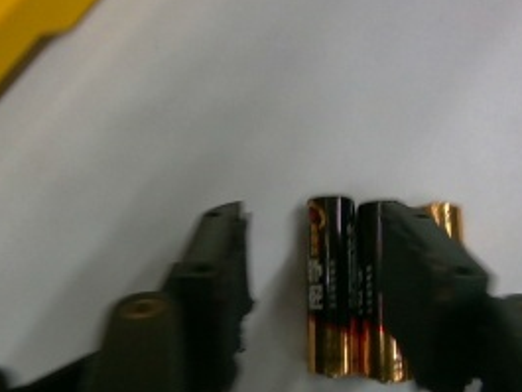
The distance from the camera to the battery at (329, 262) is 11.4 cm.
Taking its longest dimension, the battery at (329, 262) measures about 4.9 cm.
